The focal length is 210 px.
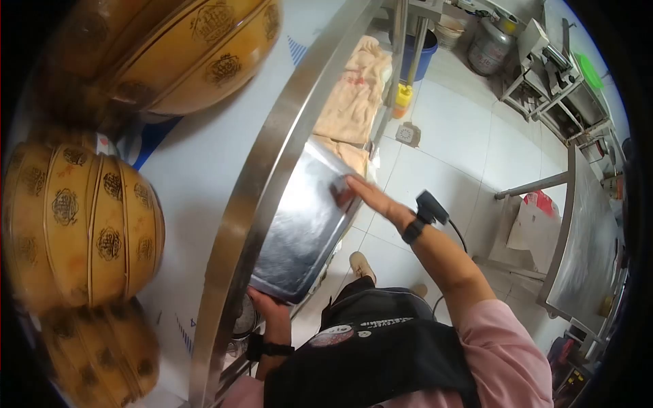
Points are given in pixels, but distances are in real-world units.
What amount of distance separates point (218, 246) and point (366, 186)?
28.4cm

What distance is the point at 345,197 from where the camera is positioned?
0.484 metres

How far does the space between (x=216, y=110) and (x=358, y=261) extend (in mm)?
1101

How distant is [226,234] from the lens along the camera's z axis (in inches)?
7.31

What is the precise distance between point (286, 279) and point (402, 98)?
42.53 inches

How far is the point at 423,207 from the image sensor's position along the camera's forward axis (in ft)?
1.113

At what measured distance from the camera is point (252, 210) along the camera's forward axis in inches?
7.24

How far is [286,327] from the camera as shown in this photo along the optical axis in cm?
37.6

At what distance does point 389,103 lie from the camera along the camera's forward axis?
98.6 centimetres

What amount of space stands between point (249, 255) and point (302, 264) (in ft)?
0.864

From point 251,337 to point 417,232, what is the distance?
0.414 metres

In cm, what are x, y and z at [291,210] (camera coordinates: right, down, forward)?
(-5.8, 0.3, 43.3)

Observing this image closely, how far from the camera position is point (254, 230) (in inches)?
7.74

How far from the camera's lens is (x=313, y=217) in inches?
17.94

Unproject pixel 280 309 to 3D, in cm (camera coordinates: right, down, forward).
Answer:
(-8.2, 20.7, 39.2)

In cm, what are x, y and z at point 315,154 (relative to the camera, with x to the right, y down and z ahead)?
(-1.0, -12.3, 45.9)

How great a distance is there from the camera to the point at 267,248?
42.3cm
